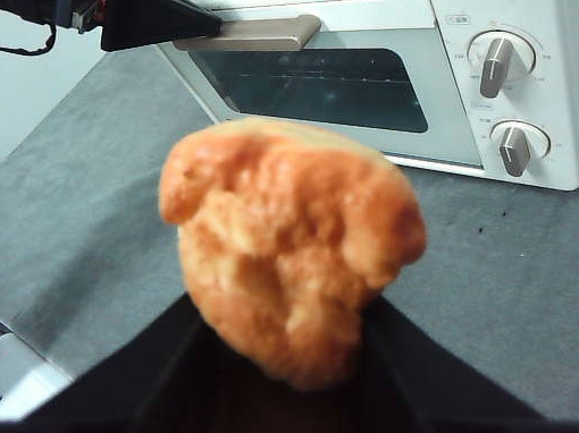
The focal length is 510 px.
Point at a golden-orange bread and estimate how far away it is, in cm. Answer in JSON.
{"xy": [298, 218], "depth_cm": 8.3}
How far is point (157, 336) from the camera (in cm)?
8.8
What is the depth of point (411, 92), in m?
0.371
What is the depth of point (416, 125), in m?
0.403
